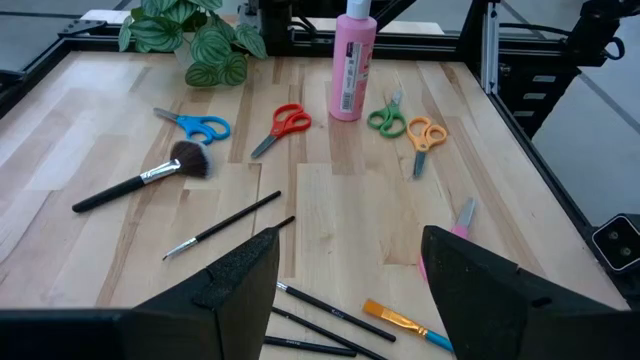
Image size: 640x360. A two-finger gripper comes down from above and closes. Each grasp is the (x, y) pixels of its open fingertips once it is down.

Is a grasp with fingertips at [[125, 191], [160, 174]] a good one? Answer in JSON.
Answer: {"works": false, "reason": "too_narrow"}

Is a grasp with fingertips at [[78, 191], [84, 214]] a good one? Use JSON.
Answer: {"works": false, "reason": "off_balance"}

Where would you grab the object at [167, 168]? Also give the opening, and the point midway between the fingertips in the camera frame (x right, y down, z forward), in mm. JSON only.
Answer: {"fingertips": [[155, 164], [174, 183]], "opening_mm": 44, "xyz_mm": [-190, -11, 386]}

